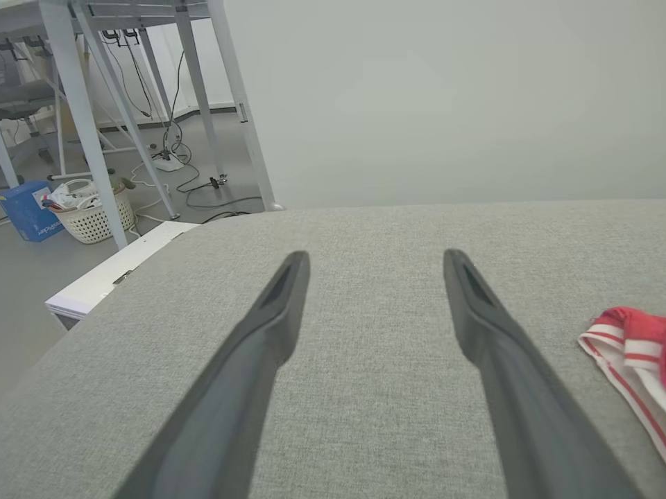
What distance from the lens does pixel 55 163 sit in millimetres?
2319

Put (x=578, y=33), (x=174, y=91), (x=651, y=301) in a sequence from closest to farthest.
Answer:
(x=651, y=301) → (x=578, y=33) → (x=174, y=91)

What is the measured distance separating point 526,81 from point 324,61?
32.9 centimetres

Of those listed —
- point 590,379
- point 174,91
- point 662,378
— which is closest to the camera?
point 662,378

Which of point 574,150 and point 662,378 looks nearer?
point 662,378

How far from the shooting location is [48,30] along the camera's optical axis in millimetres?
779

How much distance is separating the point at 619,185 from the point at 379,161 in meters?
0.431

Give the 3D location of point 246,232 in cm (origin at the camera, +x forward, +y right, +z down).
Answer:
(43.4, -10.8, -2.2)

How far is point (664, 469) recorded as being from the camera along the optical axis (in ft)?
0.487

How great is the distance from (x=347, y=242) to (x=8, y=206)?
1.613 metres

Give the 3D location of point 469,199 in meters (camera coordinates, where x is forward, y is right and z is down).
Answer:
(0.633, 0.265, -0.098)

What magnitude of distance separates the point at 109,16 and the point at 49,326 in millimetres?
1107

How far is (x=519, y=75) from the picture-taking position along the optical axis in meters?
0.490

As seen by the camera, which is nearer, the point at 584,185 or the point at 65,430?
the point at 65,430

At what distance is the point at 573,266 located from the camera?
0.270 metres

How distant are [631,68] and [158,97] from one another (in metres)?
2.756

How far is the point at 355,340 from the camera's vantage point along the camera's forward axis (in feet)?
0.820

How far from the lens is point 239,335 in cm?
7.6

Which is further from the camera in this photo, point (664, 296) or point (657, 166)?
point (657, 166)

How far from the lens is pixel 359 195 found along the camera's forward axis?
2.272 ft

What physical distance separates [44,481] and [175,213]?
4.209 ft

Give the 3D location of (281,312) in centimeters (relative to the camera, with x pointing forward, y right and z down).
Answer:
(8.1, -1.2, 1.5)

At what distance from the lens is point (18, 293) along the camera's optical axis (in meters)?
1.154
